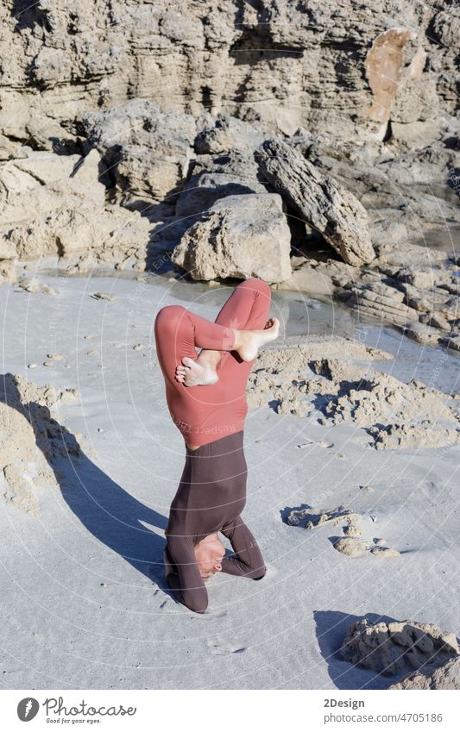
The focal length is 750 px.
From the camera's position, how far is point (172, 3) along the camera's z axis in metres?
13.2

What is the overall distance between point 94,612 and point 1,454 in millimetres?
1159

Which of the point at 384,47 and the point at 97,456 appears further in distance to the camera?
the point at 384,47

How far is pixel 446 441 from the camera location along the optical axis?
5445mm

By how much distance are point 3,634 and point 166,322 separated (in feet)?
5.05

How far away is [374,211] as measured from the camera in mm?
11852

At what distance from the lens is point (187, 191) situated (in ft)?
33.8

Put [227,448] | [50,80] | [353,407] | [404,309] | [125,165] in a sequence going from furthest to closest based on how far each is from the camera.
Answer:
[50,80] > [125,165] > [404,309] > [353,407] > [227,448]

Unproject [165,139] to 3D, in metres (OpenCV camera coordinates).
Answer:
(-0.93, -3.26, 10.76)

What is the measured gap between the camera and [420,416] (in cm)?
575

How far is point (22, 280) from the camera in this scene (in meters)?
8.18

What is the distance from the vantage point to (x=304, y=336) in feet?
24.7

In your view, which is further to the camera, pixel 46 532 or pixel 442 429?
pixel 442 429

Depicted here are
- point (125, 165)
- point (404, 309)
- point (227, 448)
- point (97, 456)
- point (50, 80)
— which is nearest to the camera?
point (227, 448)

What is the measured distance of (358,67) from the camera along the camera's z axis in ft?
48.3

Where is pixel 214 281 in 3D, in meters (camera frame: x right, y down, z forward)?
(-0.18, -1.00, 8.84)

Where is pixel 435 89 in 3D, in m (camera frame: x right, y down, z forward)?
(4.60, -6.20, 16.77)

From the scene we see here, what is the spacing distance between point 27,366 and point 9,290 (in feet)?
6.66

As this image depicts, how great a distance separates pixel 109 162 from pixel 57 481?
7.68 m

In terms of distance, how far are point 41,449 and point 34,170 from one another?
6.92m

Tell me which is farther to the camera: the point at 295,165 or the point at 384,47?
the point at 384,47

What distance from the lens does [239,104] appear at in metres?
14.4

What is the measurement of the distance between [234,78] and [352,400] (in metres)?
10.5
